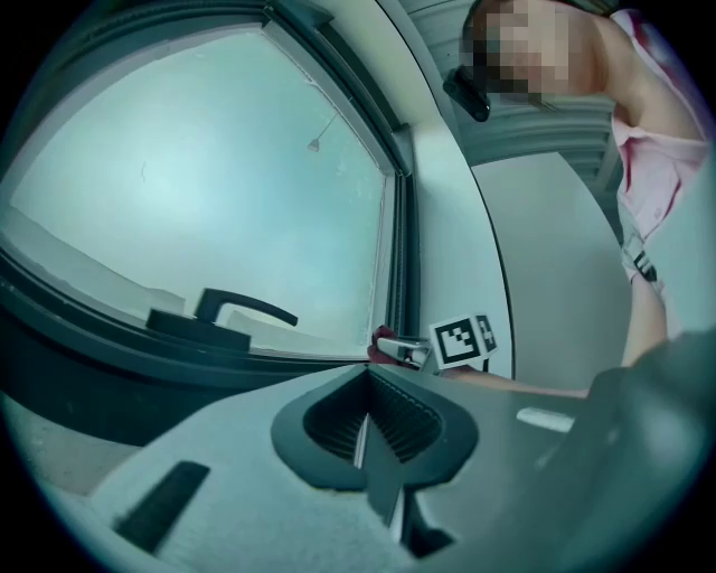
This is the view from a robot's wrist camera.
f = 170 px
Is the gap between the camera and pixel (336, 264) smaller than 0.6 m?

Yep

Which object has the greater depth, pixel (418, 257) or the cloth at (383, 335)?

pixel (418, 257)

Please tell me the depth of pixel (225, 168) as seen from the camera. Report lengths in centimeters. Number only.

18.8

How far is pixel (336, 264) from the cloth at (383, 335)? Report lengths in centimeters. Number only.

19.0

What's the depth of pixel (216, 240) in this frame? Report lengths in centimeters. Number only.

18.5

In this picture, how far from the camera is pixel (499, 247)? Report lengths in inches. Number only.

16.6

